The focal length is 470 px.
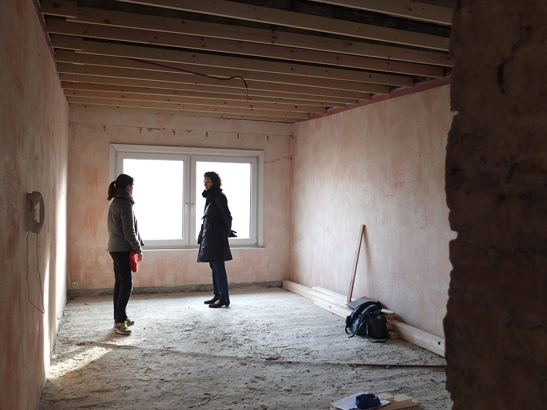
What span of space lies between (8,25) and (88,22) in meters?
1.20

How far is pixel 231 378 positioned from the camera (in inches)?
131

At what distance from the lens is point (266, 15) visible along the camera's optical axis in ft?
9.51

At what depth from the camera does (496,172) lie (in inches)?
47.5

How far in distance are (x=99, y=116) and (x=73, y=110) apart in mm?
315

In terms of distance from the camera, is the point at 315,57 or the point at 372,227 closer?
the point at 315,57

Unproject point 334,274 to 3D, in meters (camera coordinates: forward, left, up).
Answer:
(5.70, -0.73, -0.84)

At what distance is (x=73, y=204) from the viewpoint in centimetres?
582

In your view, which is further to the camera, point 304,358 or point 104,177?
point 104,177

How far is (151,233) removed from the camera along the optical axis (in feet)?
20.5

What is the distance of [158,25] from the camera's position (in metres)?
3.03

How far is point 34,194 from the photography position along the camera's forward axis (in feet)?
7.30

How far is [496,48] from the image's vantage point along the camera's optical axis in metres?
1.21

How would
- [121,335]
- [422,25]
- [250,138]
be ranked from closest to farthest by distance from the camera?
[422,25] < [121,335] < [250,138]

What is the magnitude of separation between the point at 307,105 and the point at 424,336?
113 inches

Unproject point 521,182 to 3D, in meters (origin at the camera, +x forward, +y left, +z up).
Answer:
(1.14, -0.60, 0.05)

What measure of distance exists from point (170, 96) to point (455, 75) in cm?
412

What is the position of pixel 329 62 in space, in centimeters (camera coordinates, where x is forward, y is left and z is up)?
(373, -45, 113)

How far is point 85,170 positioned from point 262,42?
138 inches

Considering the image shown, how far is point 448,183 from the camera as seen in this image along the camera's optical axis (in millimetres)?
1350

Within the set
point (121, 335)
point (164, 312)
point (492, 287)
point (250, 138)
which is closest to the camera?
point (492, 287)

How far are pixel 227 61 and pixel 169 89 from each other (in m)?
1.21

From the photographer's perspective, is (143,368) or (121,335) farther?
(121,335)
